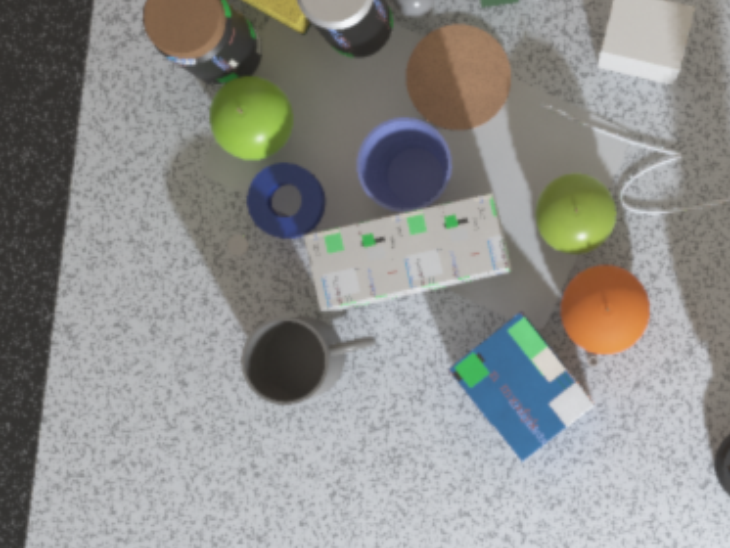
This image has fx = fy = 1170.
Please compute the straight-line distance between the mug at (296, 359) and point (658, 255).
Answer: Best guess: 35.0 cm.
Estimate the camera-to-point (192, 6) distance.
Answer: Its depth is about 99.3 cm.
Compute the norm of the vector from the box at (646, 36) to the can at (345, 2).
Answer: About 26.1 cm, straight-line.
